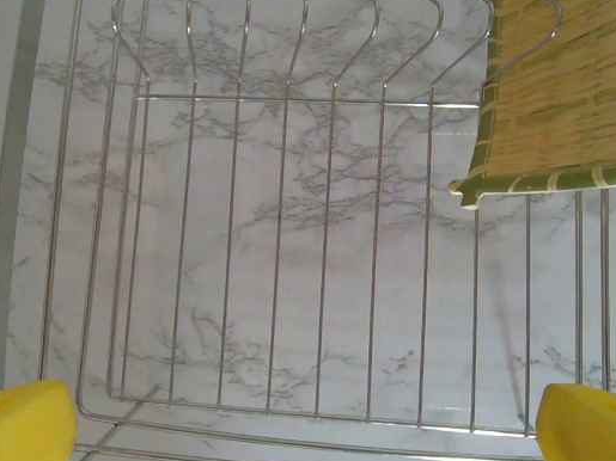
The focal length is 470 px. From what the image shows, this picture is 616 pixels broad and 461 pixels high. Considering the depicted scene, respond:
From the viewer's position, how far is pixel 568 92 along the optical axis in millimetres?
237

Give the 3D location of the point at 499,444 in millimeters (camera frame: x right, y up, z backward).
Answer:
(119, -134, -294)

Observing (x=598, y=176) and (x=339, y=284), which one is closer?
(x=598, y=176)

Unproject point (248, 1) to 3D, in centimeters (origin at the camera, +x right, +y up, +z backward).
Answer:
(-4.3, 16.3, -33.1)

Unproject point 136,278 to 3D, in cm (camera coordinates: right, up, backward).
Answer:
(-11.8, -3.3, -32.2)

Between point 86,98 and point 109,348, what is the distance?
0.179m

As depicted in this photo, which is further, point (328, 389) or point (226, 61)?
point (226, 61)

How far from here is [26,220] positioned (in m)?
0.332

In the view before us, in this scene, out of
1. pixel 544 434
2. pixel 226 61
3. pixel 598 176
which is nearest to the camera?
pixel 544 434

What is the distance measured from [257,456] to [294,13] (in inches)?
11.90

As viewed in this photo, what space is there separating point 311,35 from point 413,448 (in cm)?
28.4

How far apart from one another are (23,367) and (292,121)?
25.3 centimetres

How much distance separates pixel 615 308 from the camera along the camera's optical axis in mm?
296

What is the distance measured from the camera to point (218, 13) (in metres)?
0.334

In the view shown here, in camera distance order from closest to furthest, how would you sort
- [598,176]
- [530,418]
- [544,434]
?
[544,434] < [598,176] < [530,418]

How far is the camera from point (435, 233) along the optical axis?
30.9 cm

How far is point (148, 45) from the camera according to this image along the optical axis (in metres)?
0.336

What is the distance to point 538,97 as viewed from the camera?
25.1 centimetres

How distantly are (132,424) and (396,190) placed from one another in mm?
234

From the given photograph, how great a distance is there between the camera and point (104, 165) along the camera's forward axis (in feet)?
1.082

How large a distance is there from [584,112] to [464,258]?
0.114m

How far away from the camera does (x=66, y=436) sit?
0.092 metres
